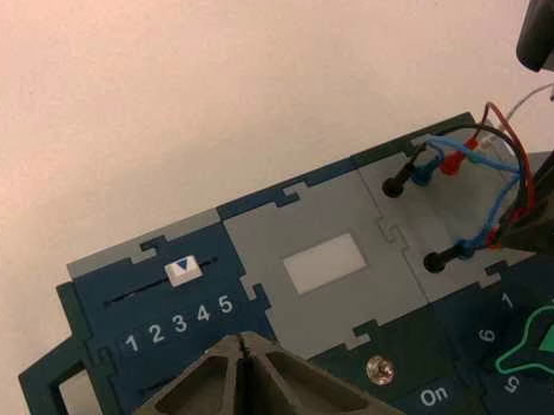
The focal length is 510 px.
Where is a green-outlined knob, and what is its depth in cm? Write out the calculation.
Pixel: (553, 349)
Edge pixels: (542, 372), (545, 305)
Span in the image = sqrt((545 - 542)**2 + (372 - 305)**2) = 67 px
Physical span ~ 4.1 cm
Distance from the camera = focal length * physical span / span in the image = 510 * 4.1 / 67 = 31.2 cm
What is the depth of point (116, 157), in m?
0.427
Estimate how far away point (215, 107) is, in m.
0.447
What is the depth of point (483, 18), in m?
0.498
